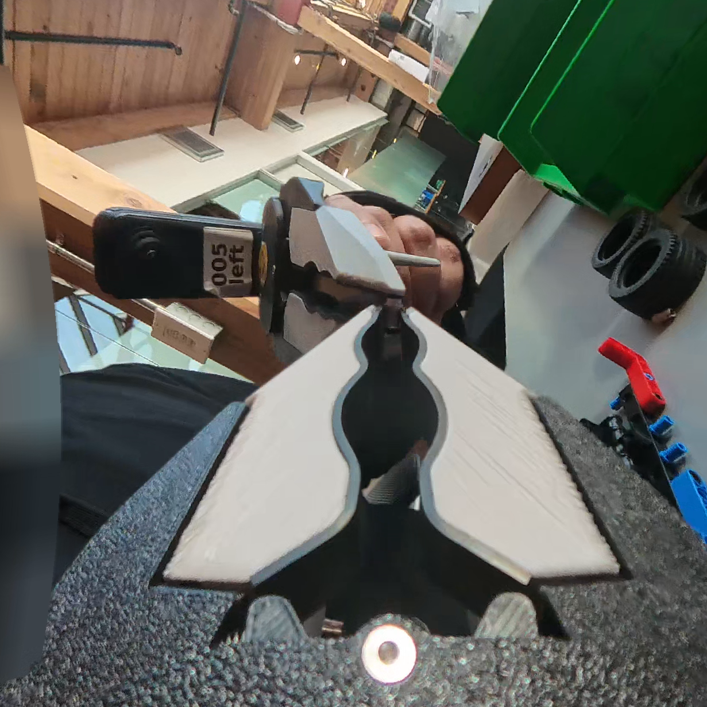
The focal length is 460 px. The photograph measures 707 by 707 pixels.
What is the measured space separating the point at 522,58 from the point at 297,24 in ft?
17.146

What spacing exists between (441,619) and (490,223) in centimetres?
56.6

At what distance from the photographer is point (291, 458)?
83mm

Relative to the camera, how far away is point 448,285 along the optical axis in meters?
0.255

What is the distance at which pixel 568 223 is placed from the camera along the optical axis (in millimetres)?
445

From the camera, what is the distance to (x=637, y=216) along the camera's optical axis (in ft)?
0.855

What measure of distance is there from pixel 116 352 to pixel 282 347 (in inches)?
156.51

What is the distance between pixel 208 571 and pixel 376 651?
1.03 inches

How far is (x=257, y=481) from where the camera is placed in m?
0.079

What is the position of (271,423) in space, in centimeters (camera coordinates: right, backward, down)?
(-1.6, -9.1, 1.4)

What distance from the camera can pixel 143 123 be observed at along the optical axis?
13.756 feet

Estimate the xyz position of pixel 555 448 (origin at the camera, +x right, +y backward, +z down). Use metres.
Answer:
(0.037, -0.081, 0.018)

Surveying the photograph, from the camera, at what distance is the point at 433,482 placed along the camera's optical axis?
76mm

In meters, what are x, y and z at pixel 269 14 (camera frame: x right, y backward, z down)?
(-0.828, -4.798, -3.418)

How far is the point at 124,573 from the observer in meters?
0.066

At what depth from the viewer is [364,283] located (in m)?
0.152
